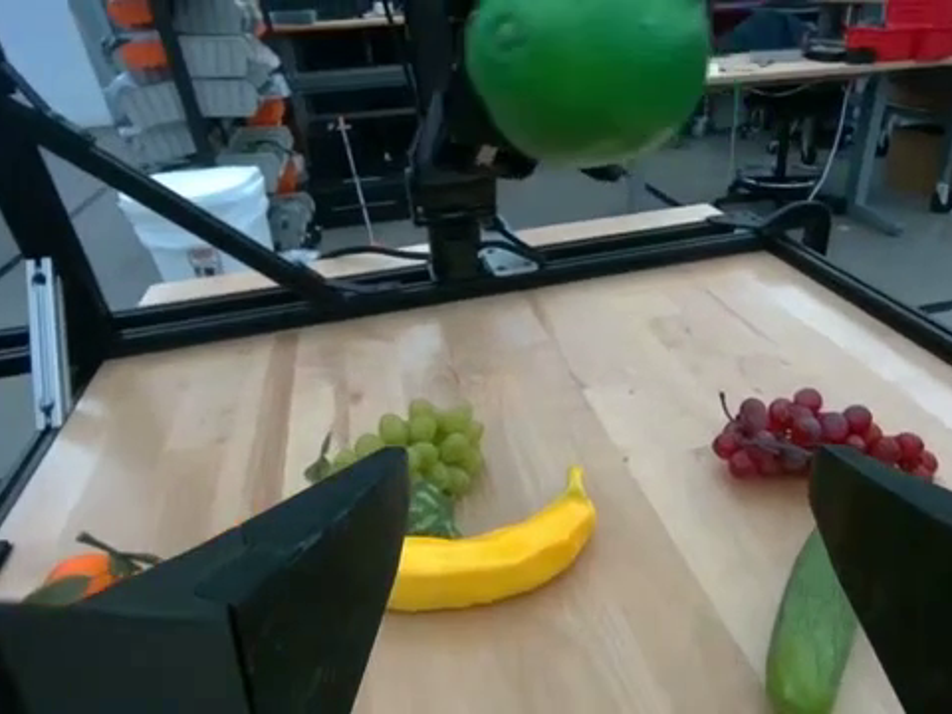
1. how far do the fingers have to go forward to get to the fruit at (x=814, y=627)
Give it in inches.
5.2 in.
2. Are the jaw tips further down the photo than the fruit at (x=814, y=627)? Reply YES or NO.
NO.
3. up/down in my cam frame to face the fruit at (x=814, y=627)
Down.
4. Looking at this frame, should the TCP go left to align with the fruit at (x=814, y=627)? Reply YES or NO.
NO.
